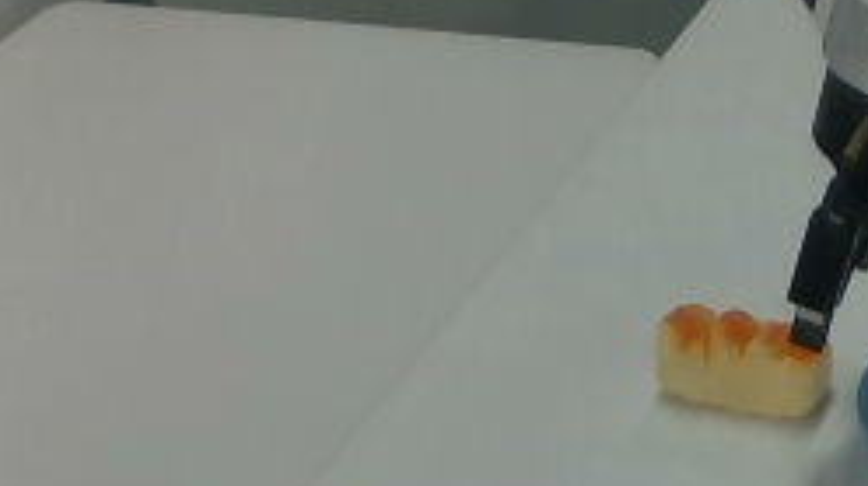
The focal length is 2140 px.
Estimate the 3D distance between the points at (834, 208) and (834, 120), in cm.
4.7
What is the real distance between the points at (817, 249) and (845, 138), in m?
0.062
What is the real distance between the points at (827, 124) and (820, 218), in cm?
5.3
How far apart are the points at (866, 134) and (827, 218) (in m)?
0.049
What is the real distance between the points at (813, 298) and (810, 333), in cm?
4.0
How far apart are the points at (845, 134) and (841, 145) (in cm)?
0.7
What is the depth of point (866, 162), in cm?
116.7
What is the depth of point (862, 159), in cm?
116.6
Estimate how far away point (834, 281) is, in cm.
118.1
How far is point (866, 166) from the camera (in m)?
1.168
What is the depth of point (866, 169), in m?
1.170
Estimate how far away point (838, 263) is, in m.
1.174
